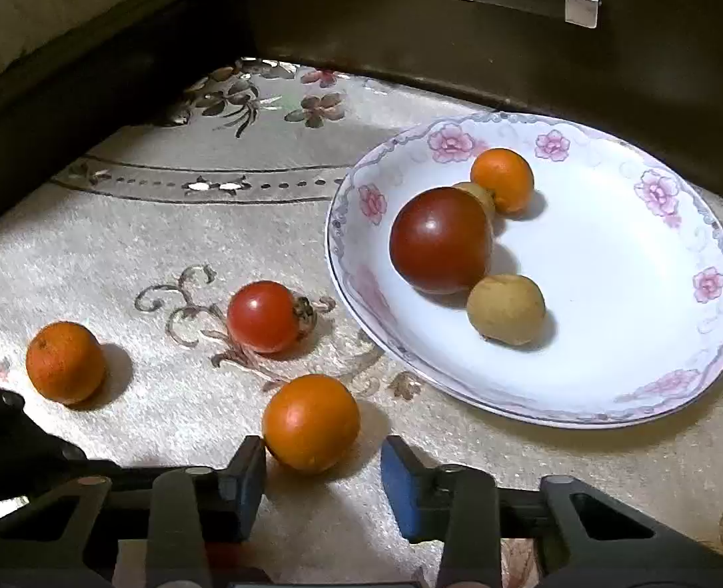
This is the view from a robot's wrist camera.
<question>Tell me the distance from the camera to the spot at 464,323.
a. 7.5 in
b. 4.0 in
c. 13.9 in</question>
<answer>a</answer>
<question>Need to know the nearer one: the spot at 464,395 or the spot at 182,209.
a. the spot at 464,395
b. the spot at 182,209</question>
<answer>a</answer>
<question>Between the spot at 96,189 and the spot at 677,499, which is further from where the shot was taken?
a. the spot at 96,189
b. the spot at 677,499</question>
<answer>a</answer>
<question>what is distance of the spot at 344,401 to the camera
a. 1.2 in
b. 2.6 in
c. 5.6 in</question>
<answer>c</answer>
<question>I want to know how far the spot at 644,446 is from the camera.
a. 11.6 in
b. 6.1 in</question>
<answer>b</answer>
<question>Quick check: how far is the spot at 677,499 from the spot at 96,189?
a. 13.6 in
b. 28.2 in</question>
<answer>a</answer>
